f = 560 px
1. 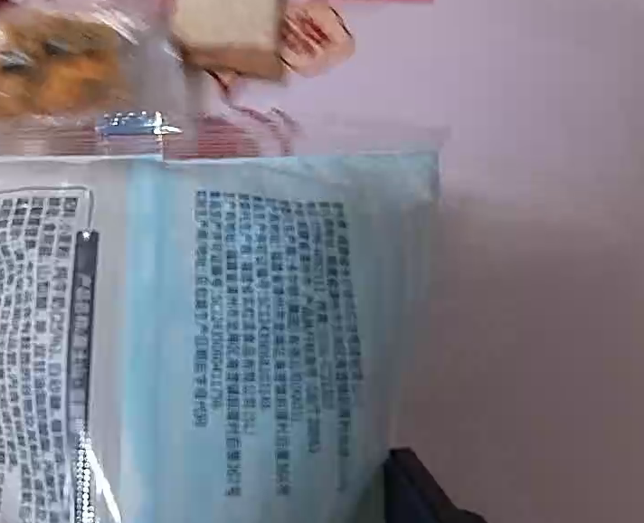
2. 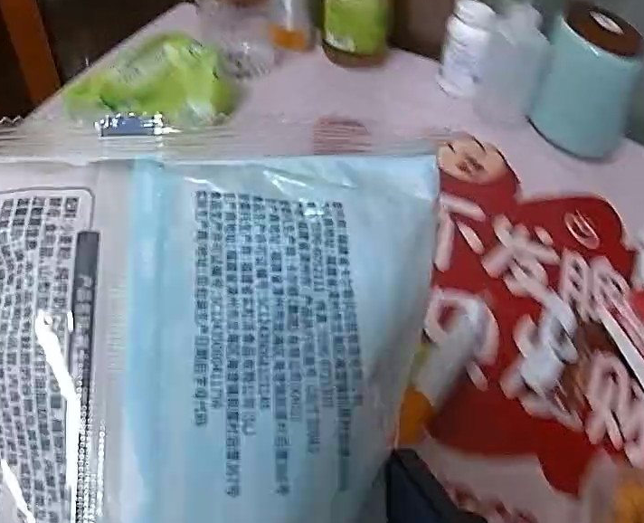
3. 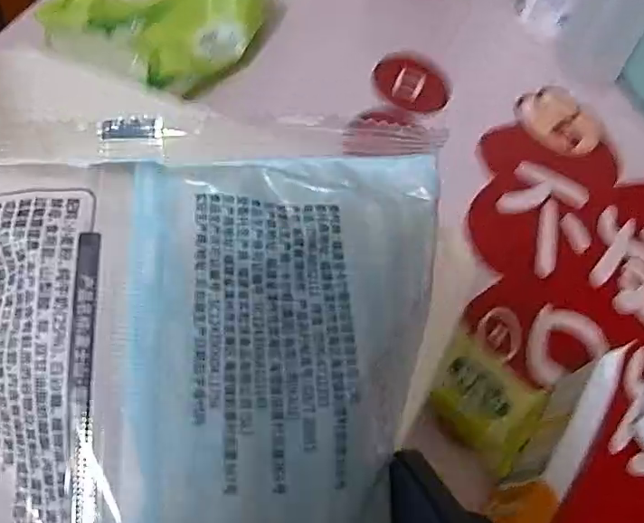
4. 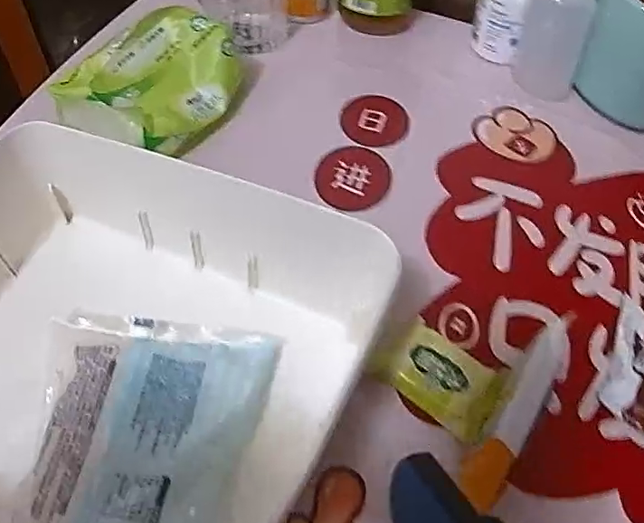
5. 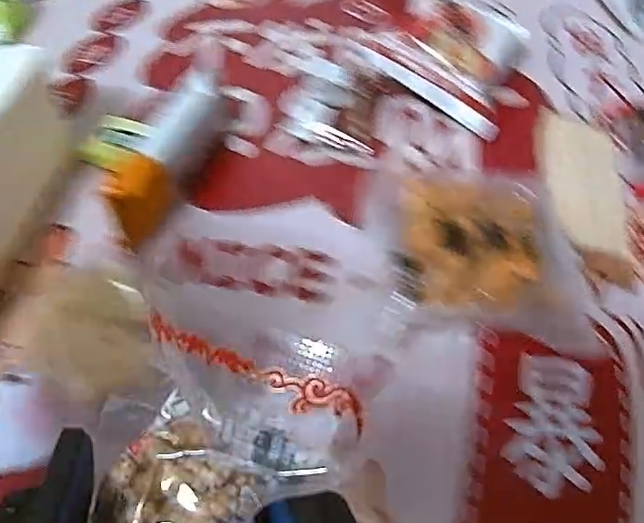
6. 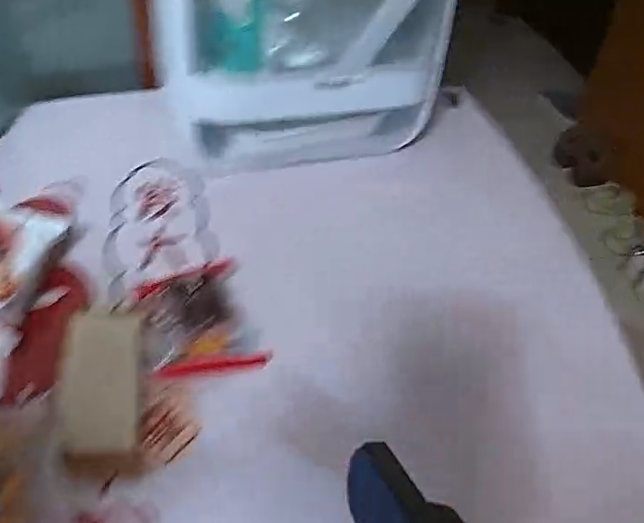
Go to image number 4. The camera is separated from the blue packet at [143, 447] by 25 cm.
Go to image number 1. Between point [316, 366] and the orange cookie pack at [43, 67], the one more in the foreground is point [316, 366].
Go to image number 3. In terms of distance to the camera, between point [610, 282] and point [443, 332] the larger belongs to point [610, 282].
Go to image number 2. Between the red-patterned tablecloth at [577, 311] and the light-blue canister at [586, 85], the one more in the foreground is the red-patterned tablecloth.
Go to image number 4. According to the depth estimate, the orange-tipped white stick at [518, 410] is 26 cm from the camera.
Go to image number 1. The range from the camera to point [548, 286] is 23 cm.
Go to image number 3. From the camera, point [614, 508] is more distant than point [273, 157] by 15 cm.
